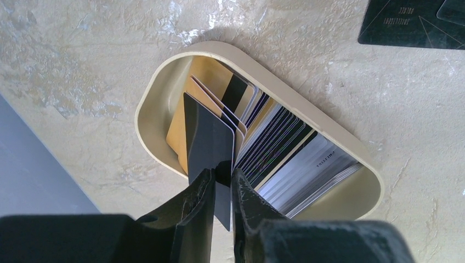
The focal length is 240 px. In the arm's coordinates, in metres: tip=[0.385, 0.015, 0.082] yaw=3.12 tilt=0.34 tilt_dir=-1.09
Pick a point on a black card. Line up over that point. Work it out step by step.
Black card: pixel (209, 132)
Going straight down, the gripper lands at: (224, 169)
Error right in the image ≈ -0.013 m
Error up in the image ≈ 0.018 m
Image right, in the arm's axes = (cos(yaw), sin(yaw)) = (cos(3.12), sin(3.12)) = (-1.000, 0.022)
Image up, in the arm's axes = (-sin(yaw), cos(yaw)) = (-0.022, -1.000)
Move = error right * image right + error up * image up = -0.013 * (-1.000, 0.022) + 0.018 * (-0.022, -1.000) = (0.013, -0.018) m
New position = tip + move = (0.385, 0.015) + (0.013, -0.018) = (0.398, -0.003) m
Length of the move = sqrt(0.013^2 + (-0.018)^2) = 0.022 m
Lined up before the move (within 0.02 m)? 0.022 >= 0.02, so no
